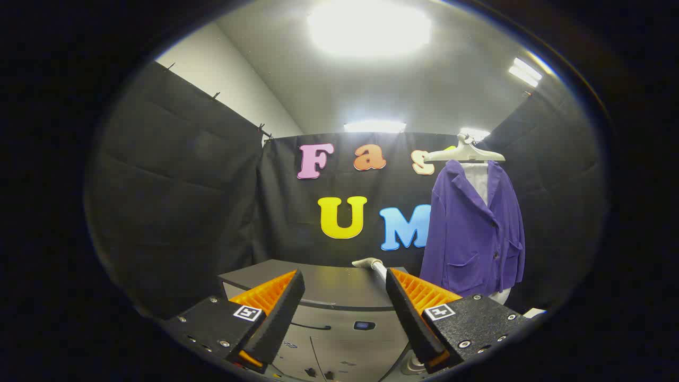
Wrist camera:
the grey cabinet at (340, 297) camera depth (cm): 34
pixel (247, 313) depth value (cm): 6
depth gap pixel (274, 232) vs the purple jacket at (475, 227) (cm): 56
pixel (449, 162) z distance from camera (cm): 54
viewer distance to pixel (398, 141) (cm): 126
